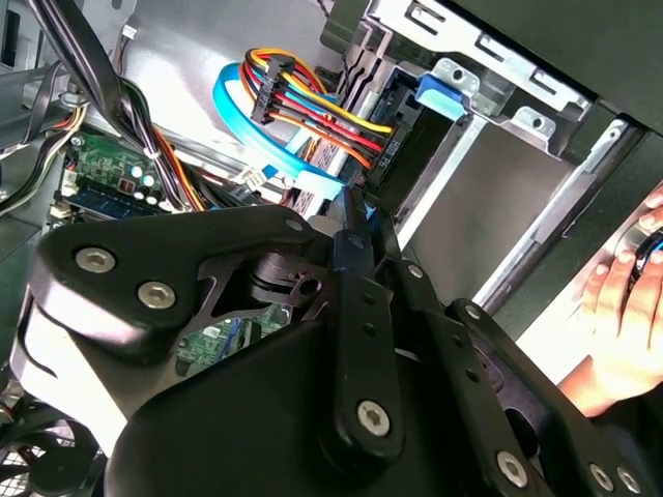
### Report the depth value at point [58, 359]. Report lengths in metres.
0.069

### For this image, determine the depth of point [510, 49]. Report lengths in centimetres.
12.6

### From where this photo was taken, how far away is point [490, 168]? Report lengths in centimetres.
24.2

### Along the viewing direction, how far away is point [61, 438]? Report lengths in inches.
12.5

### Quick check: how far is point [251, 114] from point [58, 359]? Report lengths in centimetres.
10.9

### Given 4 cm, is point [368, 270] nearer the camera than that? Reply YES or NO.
NO

